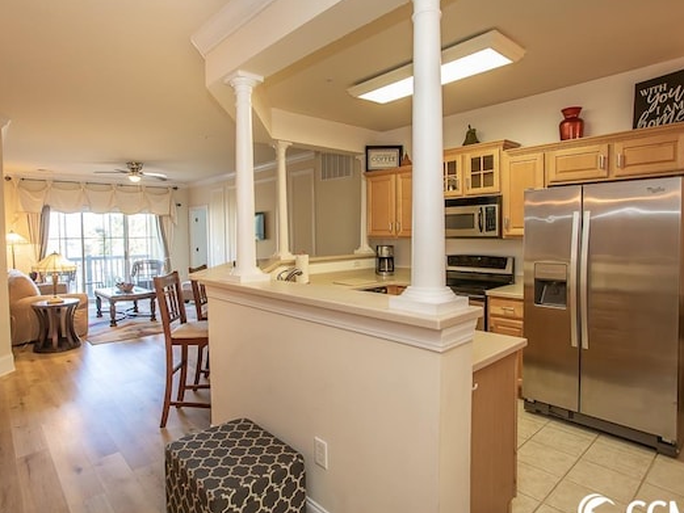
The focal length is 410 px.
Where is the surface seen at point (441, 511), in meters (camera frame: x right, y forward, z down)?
(0.33, 1.40, 0.85)

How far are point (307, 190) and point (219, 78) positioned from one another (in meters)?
3.56

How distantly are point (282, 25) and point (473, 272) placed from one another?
9.99 feet

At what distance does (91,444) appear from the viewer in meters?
2.64

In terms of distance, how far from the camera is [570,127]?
3.42 metres

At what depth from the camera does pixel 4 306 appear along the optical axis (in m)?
4.01

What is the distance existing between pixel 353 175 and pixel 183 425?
3543 mm

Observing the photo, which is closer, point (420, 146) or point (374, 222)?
point (420, 146)

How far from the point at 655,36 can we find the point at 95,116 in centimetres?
465

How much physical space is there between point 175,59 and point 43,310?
3.76 meters

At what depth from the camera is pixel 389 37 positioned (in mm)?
2523

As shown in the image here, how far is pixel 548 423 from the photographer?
309cm

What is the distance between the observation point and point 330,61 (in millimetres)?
2844

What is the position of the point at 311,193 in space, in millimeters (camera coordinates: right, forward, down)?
(-450, 5878, -916)

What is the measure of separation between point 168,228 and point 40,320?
14.8 ft

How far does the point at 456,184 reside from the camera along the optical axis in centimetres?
401

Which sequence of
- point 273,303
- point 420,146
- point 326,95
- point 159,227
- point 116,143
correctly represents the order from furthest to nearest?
point 159,227
point 116,143
point 326,95
point 273,303
point 420,146

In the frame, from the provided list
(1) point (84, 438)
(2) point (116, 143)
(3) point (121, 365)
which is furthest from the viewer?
(2) point (116, 143)

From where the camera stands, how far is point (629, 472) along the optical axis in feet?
8.12

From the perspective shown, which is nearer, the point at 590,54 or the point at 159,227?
the point at 590,54

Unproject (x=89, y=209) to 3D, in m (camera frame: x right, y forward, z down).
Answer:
(-5.06, 7.81, -0.95)

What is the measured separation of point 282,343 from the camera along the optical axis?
200 centimetres

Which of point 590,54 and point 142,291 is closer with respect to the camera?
point 590,54
